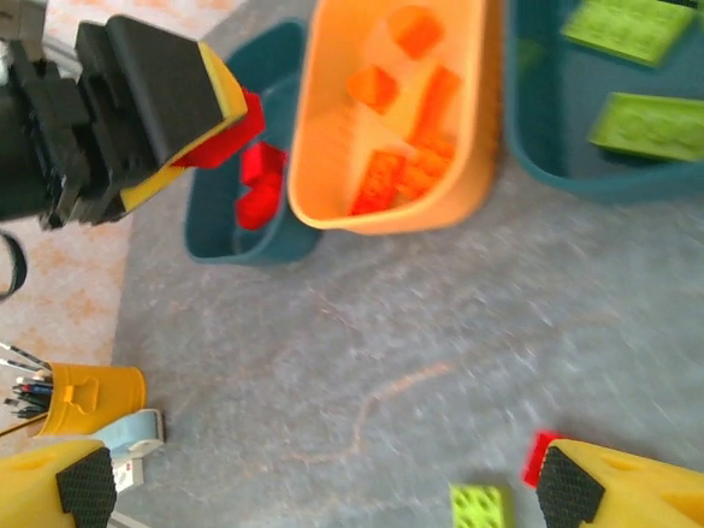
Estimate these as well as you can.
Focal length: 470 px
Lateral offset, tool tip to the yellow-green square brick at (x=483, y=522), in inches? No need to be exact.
right by 4 inches
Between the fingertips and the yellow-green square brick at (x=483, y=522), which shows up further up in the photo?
the fingertips
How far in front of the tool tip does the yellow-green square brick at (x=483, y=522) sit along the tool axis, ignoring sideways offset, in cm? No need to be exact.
around 12 centimeters
